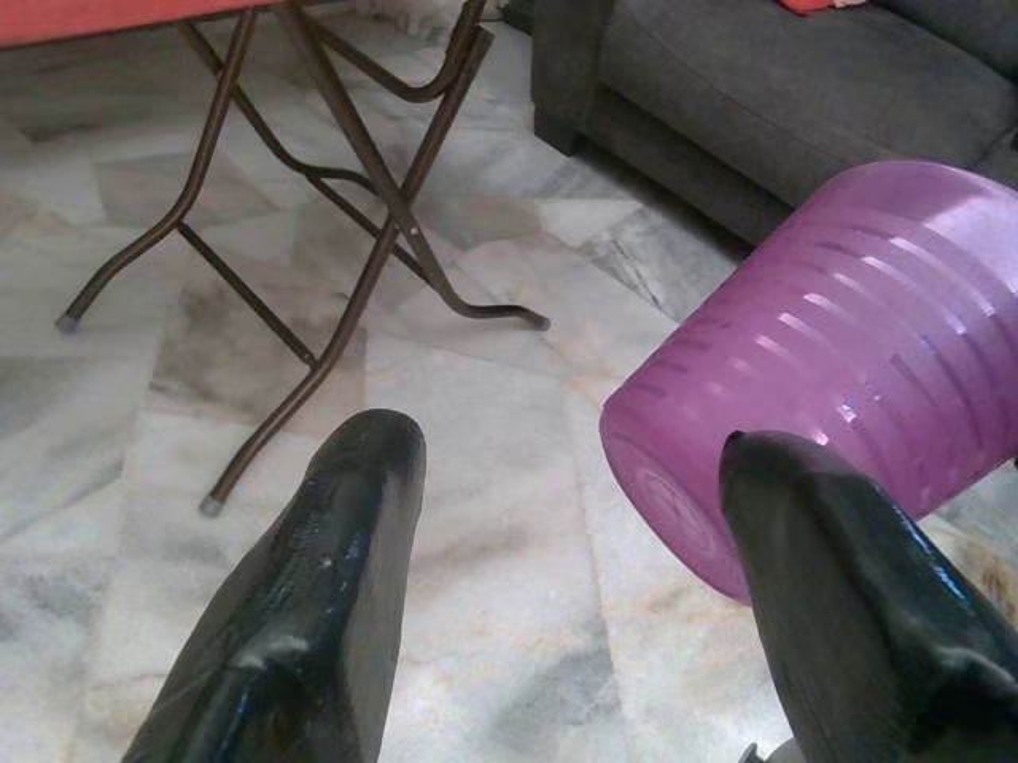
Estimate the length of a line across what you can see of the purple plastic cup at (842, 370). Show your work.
Real span ≈ 6.2 cm
Edge pixels: (743, 266), (957, 492)
Span in pixels = sqrt((957 - 743)^2 + (492 - 266)^2) = 311 px
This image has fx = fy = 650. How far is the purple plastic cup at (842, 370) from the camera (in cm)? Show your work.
Depth = focal length * real span / span in pixels = 650 * 6.2 / 311 = 13.0 cm
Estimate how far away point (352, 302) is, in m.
0.743
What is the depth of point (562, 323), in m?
1.154
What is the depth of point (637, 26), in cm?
113.1
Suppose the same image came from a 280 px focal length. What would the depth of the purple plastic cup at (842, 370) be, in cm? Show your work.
Depth = focal length * real span / span in pixels = 280 * 6.2 / 311 = 5.6 cm
